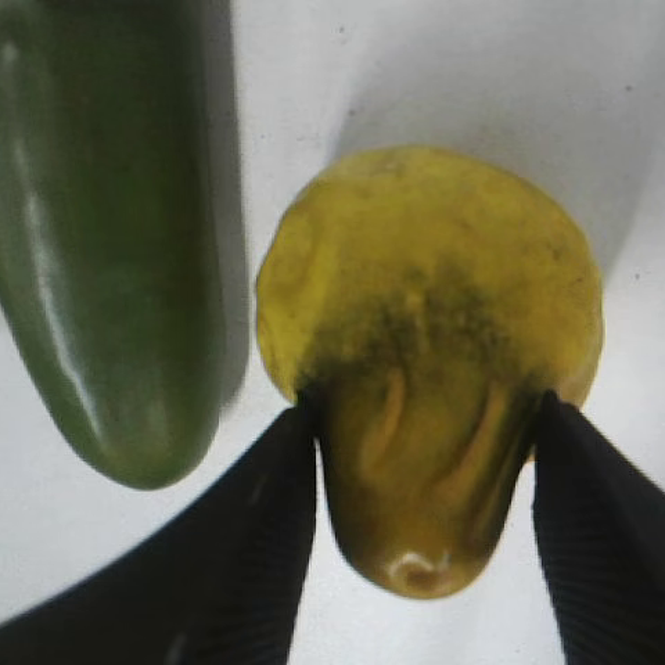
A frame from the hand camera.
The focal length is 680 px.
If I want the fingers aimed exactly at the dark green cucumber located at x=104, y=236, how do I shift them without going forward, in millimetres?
left: 66 mm / up: 28 mm
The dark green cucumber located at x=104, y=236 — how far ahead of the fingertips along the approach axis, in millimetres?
approx. 39 mm
